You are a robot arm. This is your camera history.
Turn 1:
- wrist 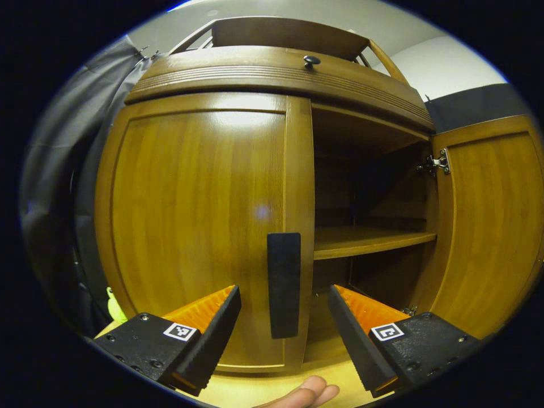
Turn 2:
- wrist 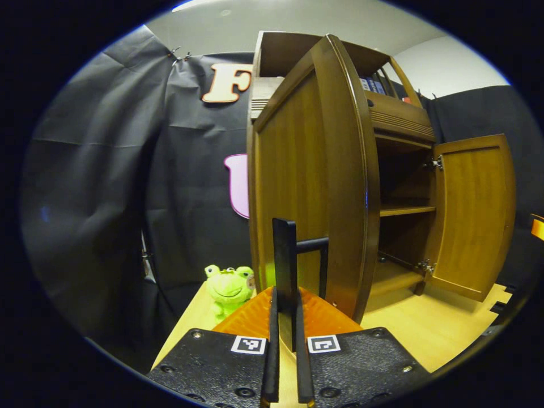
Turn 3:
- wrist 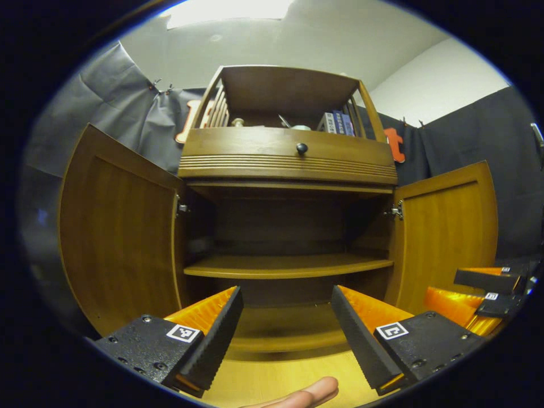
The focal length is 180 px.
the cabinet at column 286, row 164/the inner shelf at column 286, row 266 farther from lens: The inner shelf
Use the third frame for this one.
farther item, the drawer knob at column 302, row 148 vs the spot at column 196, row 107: The spot at column 196, row 107
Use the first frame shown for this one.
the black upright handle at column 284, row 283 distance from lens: 14.8 centimetres
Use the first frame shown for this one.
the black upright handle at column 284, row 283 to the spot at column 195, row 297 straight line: 10.9 centimetres
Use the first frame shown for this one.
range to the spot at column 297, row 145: 18.7 centimetres
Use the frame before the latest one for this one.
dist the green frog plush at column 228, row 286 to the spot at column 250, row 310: 39.7 centimetres
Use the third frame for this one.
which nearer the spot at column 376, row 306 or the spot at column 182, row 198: The spot at column 376, row 306
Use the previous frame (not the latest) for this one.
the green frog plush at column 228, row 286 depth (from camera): 43.6 centimetres
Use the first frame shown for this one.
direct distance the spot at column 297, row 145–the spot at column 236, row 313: 19.6 centimetres
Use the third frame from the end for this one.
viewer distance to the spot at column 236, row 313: 12.3 centimetres
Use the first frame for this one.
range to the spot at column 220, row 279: 17.4 centimetres
